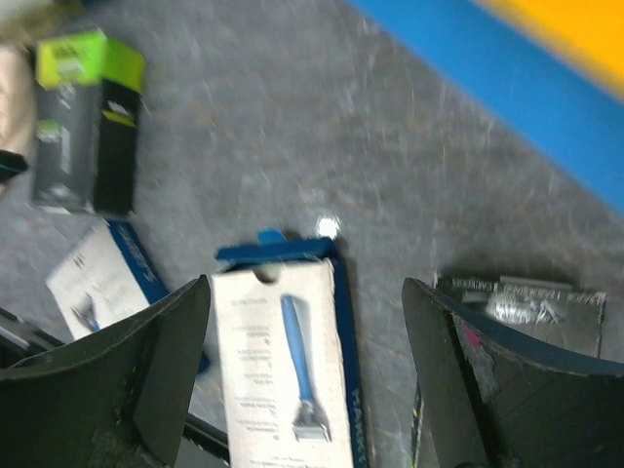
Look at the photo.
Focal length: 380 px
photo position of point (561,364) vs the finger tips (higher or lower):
lower
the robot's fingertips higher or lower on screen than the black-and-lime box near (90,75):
lower
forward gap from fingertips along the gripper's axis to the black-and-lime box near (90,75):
29 cm
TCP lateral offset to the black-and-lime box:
left by 22 cm
